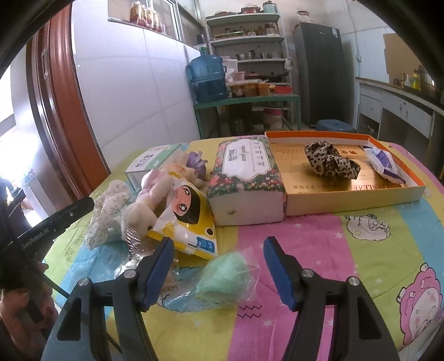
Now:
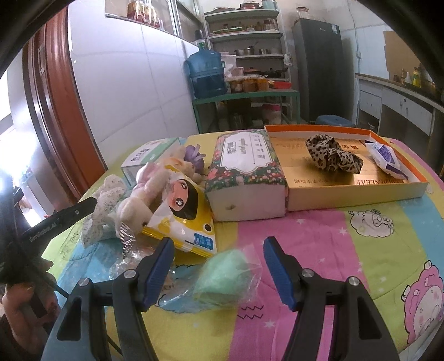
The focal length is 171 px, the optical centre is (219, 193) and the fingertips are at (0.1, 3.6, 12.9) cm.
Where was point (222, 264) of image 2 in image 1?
[222, 266]
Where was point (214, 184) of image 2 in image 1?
[216, 190]
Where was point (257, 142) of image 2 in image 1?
[257, 150]
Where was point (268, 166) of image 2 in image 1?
[267, 173]
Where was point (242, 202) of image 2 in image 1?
[242, 207]
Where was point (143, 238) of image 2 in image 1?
[148, 241]
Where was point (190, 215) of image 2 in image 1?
[193, 219]
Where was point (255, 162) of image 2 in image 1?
[255, 169]
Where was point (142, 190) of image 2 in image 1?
[147, 196]
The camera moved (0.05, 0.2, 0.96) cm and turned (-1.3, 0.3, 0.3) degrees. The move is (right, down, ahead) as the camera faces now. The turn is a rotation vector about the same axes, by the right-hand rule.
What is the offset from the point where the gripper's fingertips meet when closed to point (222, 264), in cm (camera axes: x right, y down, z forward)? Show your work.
In image 1: (222, 266)
Lens distortion: small
Without the rotation = (222, 266) rotated by (1.3, -0.3, -0.3) degrees = (221, 261)
Disparity in y = 261 - 264 = -3 px, too small to triangulate
Depth ~ 11.5 cm
Right of the camera ~ 0.2 cm
Down from the camera ~ 5.1 cm
From the fingertips = (right, down, depth) - fingertips = (0.2, 5.1, 11.5) - (0.1, 3.6, 12.9) = (0.1, 1.5, -1.4) cm
Between the fingers? yes
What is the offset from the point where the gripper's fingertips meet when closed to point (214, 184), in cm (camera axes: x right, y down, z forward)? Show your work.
In image 1: (216, 190)
Lens distortion: small
Without the rotation = (216, 190) rotated by (1.3, -0.3, -0.3) degrees = (215, 186)
Disparity in y = 186 - 184 = 2 px, too small to triangulate
Depth ~ 17.1 cm
Right of the camera = (x - centre x) * depth / focal length = (214 - 219) * 17.1 / 171 = -0.5 cm
Down from the camera = (y - centre y) * depth / focal length = (184 - 193) * 17.1 / 171 = -0.9 cm
From the fingertips = (right, down, depth) - fingertips = (-0.5, -0.9, 17.1) - (0.1, 3.6, 12.9) = (-0.6, -4.5, 4.2) cm
Between the fingers? no
